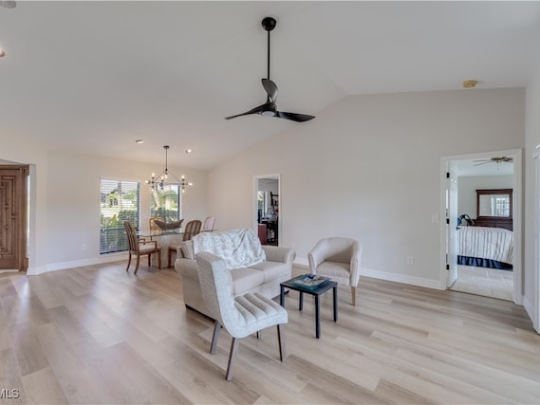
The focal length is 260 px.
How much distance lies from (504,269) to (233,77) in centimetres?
627

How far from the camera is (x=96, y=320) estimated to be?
9.69ft

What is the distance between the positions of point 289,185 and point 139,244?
345cm

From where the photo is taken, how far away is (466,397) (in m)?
1.92

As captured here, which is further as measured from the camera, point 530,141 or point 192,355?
point 530,141

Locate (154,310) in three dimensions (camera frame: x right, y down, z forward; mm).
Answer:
(-1489, 1383, 3281)

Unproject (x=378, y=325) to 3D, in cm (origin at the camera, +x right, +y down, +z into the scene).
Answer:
(119, 137, 298)

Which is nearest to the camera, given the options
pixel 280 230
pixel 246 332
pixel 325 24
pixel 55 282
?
pixel 246 332

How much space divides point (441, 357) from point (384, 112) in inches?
148

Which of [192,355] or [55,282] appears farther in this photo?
[55,282]

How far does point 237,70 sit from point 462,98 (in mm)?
3355

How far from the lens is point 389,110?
15.3 ft

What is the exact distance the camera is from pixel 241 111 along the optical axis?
4.82 metres

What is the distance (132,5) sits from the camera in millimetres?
2296

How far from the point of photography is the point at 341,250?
4.16 meters

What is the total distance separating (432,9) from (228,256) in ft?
11.1

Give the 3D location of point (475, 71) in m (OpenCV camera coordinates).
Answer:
(2.49, -1.59, 3.33)

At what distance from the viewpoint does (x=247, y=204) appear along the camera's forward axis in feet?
22.7

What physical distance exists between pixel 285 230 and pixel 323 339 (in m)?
3.50

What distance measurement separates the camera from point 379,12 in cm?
248

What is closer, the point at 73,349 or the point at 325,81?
the point at 73,349

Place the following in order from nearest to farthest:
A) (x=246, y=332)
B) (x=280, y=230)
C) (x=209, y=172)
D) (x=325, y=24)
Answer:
(x=246, y=332), (x=325, y=24), (x=280, y=230), (x=209, y=172)

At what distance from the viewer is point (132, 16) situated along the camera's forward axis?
243 centimetres
